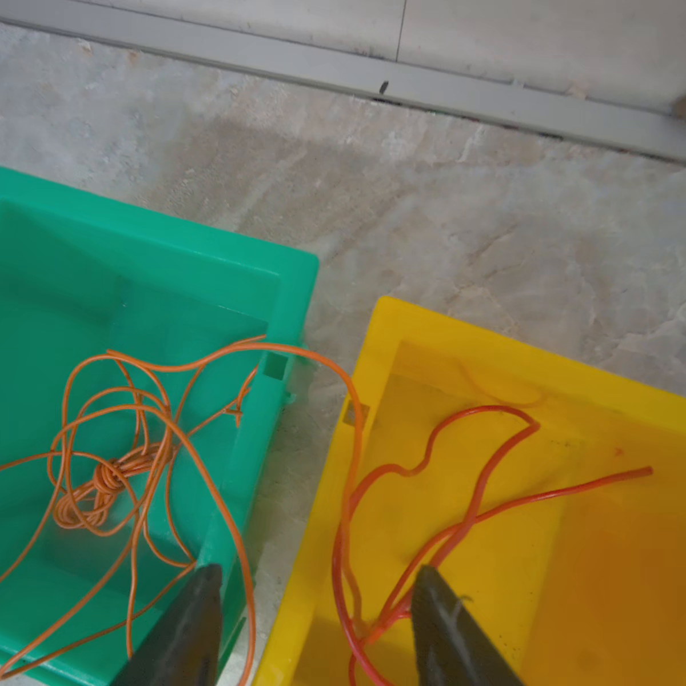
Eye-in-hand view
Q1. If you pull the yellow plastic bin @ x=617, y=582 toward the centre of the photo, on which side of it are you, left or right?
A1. left

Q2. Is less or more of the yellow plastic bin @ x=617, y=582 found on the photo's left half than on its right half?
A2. less

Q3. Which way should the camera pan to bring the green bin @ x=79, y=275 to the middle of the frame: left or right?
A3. left

